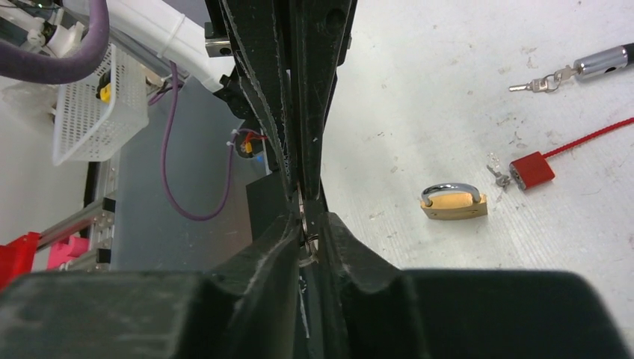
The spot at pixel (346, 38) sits 5.7 inches from the camera.
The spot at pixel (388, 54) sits 20.7 inches from the camera.
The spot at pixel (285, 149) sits 5.7 inches from the camera.
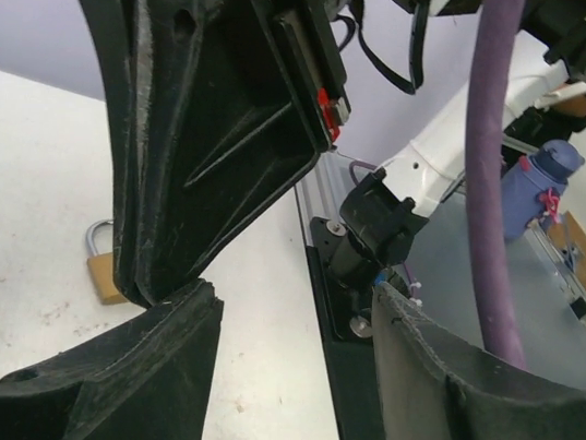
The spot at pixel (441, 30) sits 27.6 inches from the camera.
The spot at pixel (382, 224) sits 19.5 inches from the camera.
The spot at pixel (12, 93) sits 23.6 inches from the camera.
